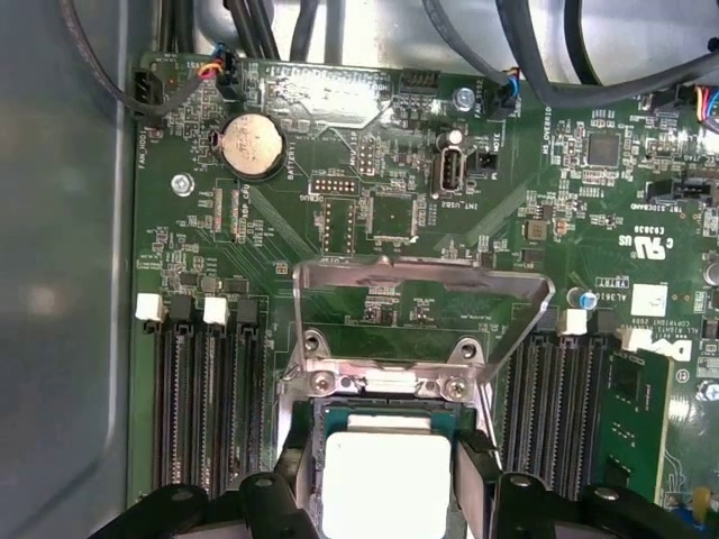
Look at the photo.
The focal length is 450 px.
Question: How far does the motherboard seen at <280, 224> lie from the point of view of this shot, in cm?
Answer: Roughly 15.5 cm.

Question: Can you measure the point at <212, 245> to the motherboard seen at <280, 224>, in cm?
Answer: Roughly 2.5 cm.

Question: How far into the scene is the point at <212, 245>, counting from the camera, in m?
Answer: Roughly 0.154 m.

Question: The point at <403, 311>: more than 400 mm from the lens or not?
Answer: No.

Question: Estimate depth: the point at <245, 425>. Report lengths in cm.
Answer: Roughly 15.6 cm.

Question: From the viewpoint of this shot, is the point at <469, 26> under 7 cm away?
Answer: No.

